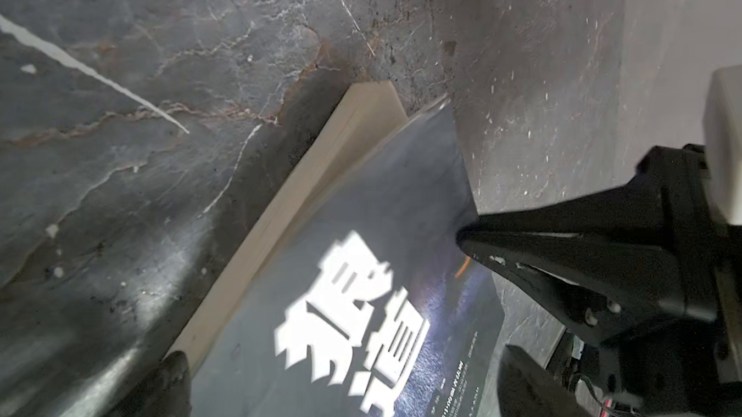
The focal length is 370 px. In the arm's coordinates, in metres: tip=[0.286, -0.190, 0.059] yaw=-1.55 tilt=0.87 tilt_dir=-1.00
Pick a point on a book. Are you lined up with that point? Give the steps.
Book: at (341, 373)
Where the gripper would land if lowered vertically: (280, 335)
Offset right in the image ≈ 0.028 m
Offset up in the image ≈ -0.025 m
Image right, in the arm's axes = (cos(yaw), sin(yaw)) = (cos(-1.55), sin(-1.55)) = (0.021, -1.000)
Image up, in the arm's axes = (-sin(yaw), cos(yaw)) = (1.000, 0.021)
Move = offset right * image right + offset up * image up = 0.028 * (0.021, -1.000) + (-0.025) * (1.000, 0.021) = (-0.024, -0.029) m
Target = tip + move = (0.286, -0.190) + (-0.024, -0.029) = (0.262, -0.219) m
Length of the move = sqrt((-0.024)^2 + (-0.029)^2) = 0.038 m
Lined up (within 0.02 m)? 0.038 >= 0.02, so no
